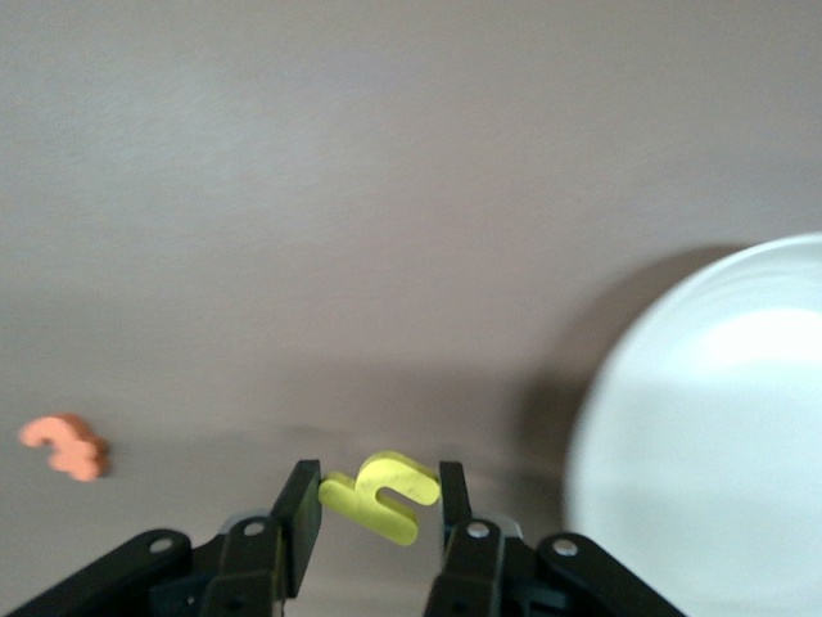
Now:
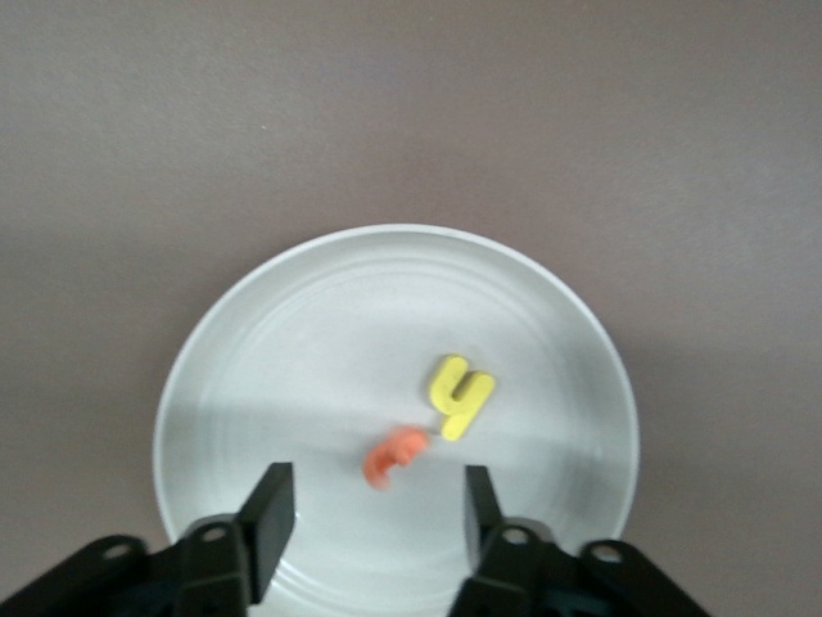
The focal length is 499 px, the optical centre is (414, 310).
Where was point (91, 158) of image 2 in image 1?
[475, 181]
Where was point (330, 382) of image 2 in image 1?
[708, 400]
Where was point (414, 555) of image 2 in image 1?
[782, 585]
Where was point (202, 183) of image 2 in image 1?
[581, 204]
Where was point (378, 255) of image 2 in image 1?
[771, 269]
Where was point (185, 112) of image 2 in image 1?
[567, 135]
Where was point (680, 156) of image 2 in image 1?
out of view
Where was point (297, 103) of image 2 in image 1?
[672, 126]
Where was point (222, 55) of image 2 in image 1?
[604, 81]
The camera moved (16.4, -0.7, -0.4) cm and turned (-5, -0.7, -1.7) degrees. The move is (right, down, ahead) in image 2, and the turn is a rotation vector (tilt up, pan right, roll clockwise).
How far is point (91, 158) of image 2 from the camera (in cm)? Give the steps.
Same point in image 1: (475, 181)
Lens distortion: small
With the camera's turn undone = (475, 181) rotated by (5, 0.7, 1.7) degrees = (487, 135)
Parallax in x = 487 - 91 = 396 px
Pixels from centre = 487 - 414 = 73 px
Depth = (focal length * move right - pixels from centre * move ahead) / parallax = (499 * 16.4 - 73 * (-0.4)) / 396 = (8183.6 - (-29.2)) / 396 = 8212.8 / 396 = 20.7 cm
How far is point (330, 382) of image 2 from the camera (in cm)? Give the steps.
Same point in image 1: (708, 400)
Lens distortion: small
With the camera's turn undone = (708, 400) rotated by (5, 0.7, 1.7) degrees = (710, 365)
Parallax in x = 710 - 330 = 380 px
Pixels from centre = 710 - 414 = 296 px
Depth = (focal length * move right - pixels from centre * move ahead) / parallax = (499 * 16.4 - 296 * (-0.4)) / 380 = (8183.6 - (-118.4)) / 380 = 8302 / 380 = 21.8 cm
